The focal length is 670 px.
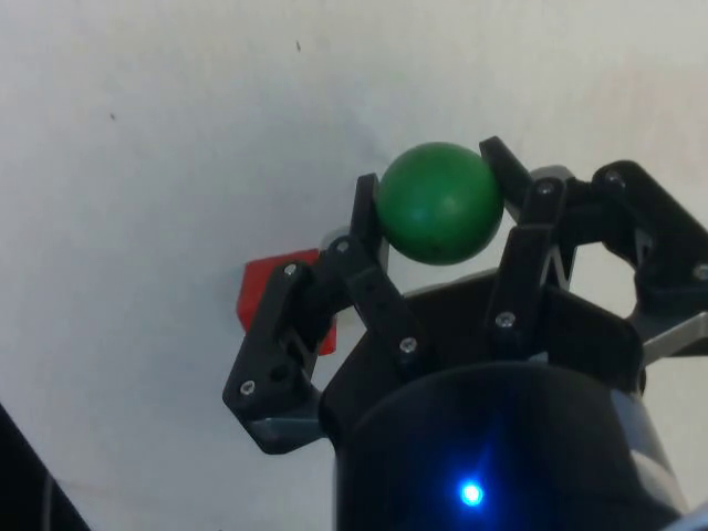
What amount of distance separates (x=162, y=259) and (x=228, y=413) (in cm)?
15.2

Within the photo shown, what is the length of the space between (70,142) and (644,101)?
12.68 inches

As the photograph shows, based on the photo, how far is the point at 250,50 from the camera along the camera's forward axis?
35.5cm

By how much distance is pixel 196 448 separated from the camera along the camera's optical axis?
0.557 meters

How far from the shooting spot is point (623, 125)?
37.9cm

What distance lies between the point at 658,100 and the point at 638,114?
0.012 m

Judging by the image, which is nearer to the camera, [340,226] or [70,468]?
[340,226]

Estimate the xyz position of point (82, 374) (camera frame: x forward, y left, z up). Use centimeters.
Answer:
(50.5, 20.4, -7.2)

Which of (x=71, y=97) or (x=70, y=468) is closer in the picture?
(x=71, y=97)

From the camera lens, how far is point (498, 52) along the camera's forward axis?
1.162ft

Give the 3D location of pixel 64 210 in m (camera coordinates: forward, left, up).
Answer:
(0.418, 0.180, 0.041)

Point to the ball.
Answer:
(439, 201)

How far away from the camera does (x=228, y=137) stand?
0.386 m

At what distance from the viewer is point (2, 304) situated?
1.524 feet

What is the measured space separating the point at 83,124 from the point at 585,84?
10.95 inches

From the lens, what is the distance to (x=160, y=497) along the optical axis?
1.964ft

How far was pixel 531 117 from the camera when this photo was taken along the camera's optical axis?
0.376 m

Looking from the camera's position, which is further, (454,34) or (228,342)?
(228,342)
